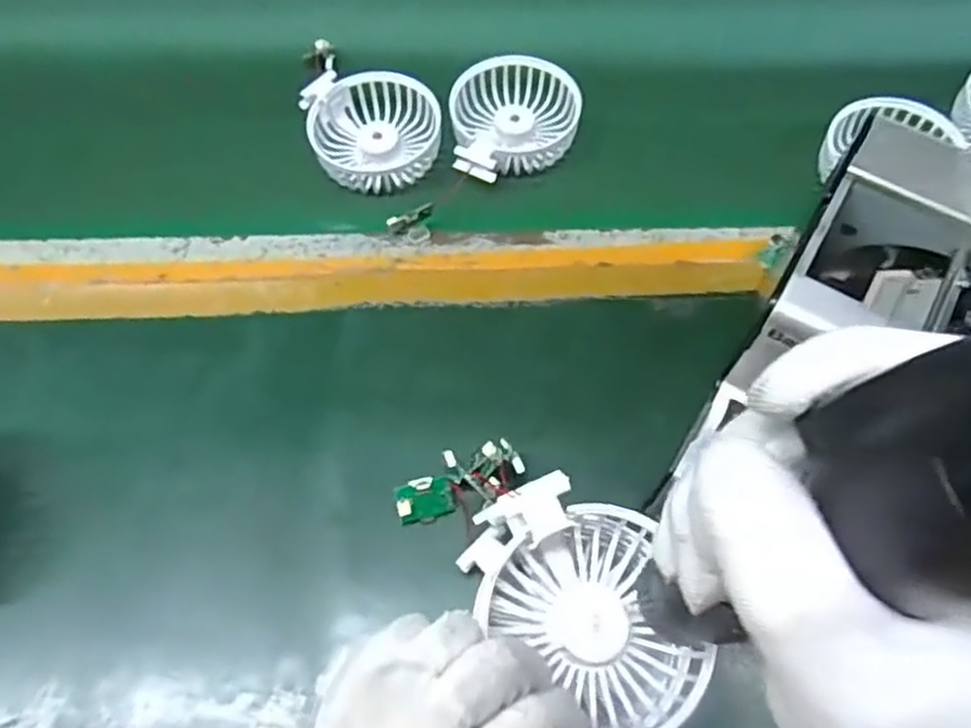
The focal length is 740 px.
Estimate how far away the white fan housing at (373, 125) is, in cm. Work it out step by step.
Edges: (305, 132), (442, 132)
Physical size ≈ 9.5 cm
Size in pixels = 442 - 305 = 137 px
Depth = focal length · physical size / size in pixels = 740 · 9.5 / 137 = 51.3 cm
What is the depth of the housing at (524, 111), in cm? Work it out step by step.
Edges: (448, 111), (582, 111)
Physical size ≈ 9.3 cm
Size in pixels = 582 - 448 = 134 px
Depth = focal length · physical size / size in pixels = 740 · 9.3 / 134 = 51.4 cm
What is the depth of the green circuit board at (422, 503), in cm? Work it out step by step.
Edges: (395, 506), (455, 494)
Physical size ≈ 3.3 cm
Size in pixels = √((455 - 395)² + (506 - 494)²) = 61 px
Depth = focal length · physical size / size in pixels = 740 · 3.3 / 61 = 40.0 cm
